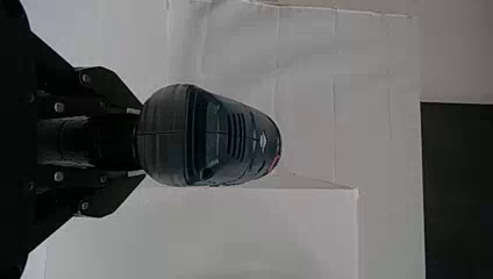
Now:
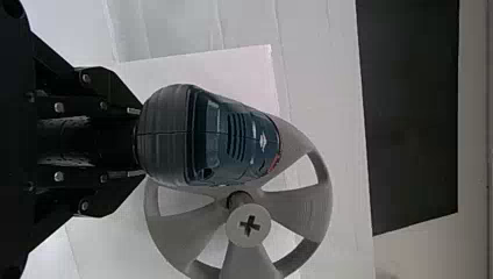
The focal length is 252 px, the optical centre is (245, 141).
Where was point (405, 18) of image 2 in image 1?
[477, 133]
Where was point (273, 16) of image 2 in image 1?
[331, 113]
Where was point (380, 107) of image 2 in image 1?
[444, 228]
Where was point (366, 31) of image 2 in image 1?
[431, 141]
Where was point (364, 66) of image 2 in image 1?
[427, 179]
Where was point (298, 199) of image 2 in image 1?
out of view
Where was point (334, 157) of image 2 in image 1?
out of view
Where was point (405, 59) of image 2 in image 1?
[476, 178]
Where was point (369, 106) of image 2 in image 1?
[430, 225]
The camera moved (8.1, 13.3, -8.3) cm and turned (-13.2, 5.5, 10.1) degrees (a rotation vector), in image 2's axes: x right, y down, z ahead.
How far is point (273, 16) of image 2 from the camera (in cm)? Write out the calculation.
Match in image 1: (331, 113)
Lens distortion: small
Without the rotation = (331, 113) rotated by (13.2, -5.5, -10.1) degrees = (297, 40)
Disparity in x = 297 - 273 = 24 px
Pixels from centre = 297 - 245 = 52 px
Depth = (focal length * move right - pixels from centre * move ahead) / disparity = (252 * 8.1 - 52 * (-8.3)) / 24 = (2041.2 - (-431.6)) / 24 = 2472.8 / 24 = 103.0 cm
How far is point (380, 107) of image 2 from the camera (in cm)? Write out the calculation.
Match in image 1: (444, 228)
Lens distortion: small
Without the rotation = (444, 228) rotated by (13.2, -5.5, -10.1) degrees = (408, 133)
Disparity in x = 408 - 380 = 28 px
Pixels from centre = 408 - 245 = 163 px
Depth = (focal length * move right - pixels from centre * move ahead) / disparity = (252 * 8.1 - 163 * (-8.3)) / 28 = (2041.2 - (-1352.9)) / 28 = 3394.1 / 28 = 121.2 cm
